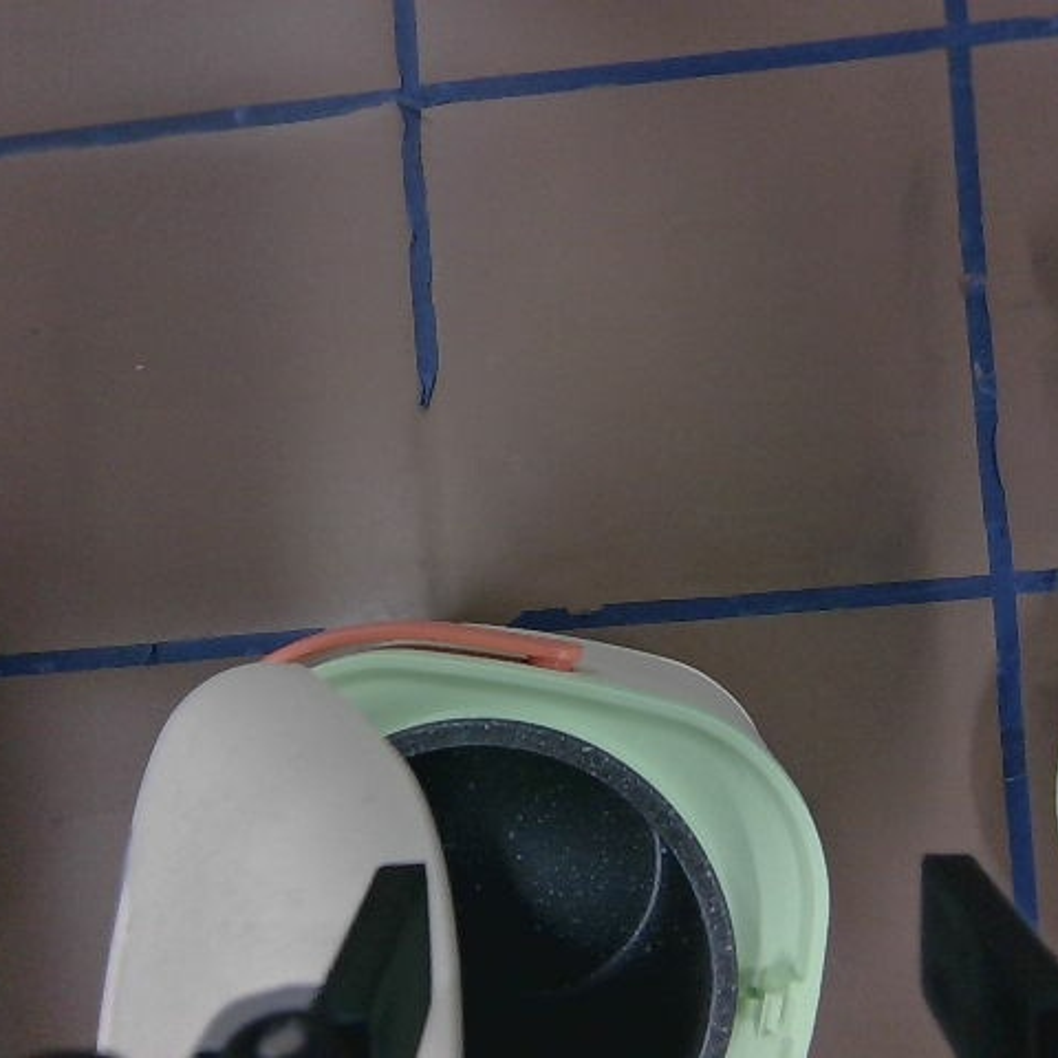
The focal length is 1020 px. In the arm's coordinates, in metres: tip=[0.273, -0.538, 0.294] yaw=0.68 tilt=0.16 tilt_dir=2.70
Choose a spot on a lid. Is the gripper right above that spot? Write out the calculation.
Lid: at (272, 862)
Going straight down, the gripper lands at: (673, 763)
Gap right in the picture ~ -0.096 m
Gap up in the picture ~ -0.015 m
Picture right, in the arm's axes = (cos(yaw), sin(yaw)) = (cos(0.68), sin(0.68)) = (0.778, 0.629)
Picture up, in the arm's axes = (-sin(yaw), cos(yaw)) = (-0.629, 0.778)
Move = gap right * picture right + gap up * picture up = -0.096 * (0.778, 0.629) + (-0.015) * (-0.629, 0.778) = (-0.065, -0.072) m
Goal = tip + move = (0.273, -0.538) + (-0.065, -0.072) = (0.208, -0.610) m
Distance to move = sqrt((-0.065)**2 + (-0.072)**2) = 0.097 m
Lined up (within 0.02 m)? 0.097 >= 0.02, so no
